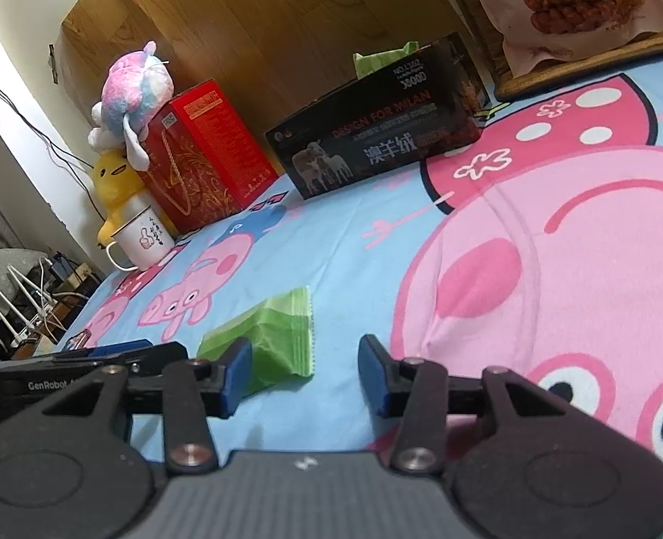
The depth of the point at x=518, y=435 is 2 inches.
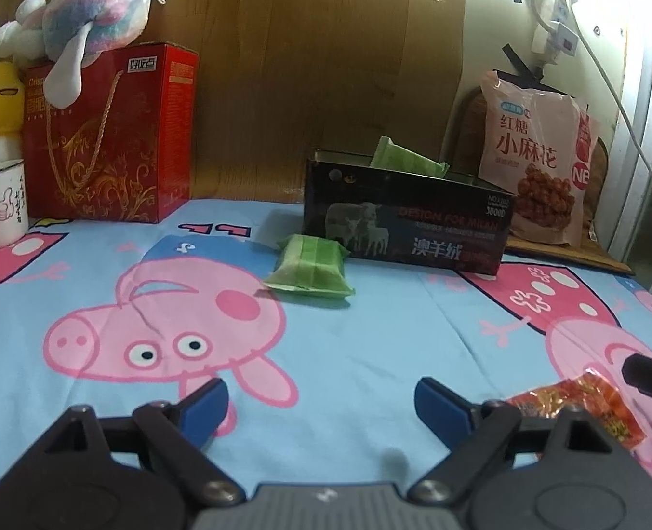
The depth of the point at x=563, y=321 is 11 inches.
